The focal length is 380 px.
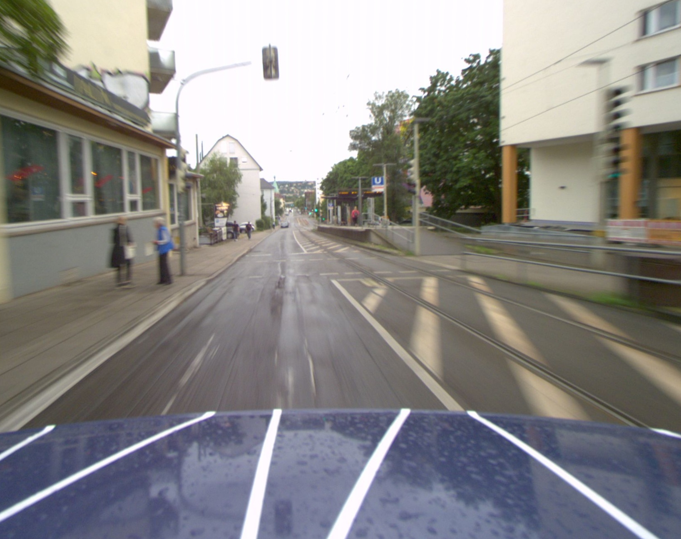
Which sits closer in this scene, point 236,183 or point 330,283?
point 330,283

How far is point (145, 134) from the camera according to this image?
1116 centimetres

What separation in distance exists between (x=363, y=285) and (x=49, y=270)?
7.33 metres

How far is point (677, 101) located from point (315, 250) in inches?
719

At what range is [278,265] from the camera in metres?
15.5

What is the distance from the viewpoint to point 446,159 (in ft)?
117

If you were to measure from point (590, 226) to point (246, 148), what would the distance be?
52284mm

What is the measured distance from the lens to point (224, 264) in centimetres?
1390

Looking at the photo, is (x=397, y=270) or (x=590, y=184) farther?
(x=590, y=184)

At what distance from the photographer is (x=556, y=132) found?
23852mm

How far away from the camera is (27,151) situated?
23.2 ft

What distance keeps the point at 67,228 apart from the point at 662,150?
1126 inches

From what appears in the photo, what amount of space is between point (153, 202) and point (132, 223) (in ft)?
10.5

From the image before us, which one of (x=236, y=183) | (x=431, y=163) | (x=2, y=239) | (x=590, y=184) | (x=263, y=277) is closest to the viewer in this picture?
(x=2, y=239)

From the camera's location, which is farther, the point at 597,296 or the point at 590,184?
the point at 590,184

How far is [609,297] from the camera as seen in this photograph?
8.81m

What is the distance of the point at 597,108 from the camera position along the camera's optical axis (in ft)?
72.2

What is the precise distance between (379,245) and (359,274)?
8528 millimetres

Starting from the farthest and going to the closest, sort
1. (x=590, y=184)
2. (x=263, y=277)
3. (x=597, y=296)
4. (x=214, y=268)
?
(x=590, y=184) > (x=214, y=268) > (x=263, y=277) > (x=597, y=296)

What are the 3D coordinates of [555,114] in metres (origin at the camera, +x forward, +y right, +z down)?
(23.64, 12.31, -9.19)

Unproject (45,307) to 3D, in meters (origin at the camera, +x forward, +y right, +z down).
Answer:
(6.51, -5.63, 0.75)

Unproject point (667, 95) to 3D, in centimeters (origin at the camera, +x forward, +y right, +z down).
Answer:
(1969, 1500, -829)

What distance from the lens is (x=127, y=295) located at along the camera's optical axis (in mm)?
7811
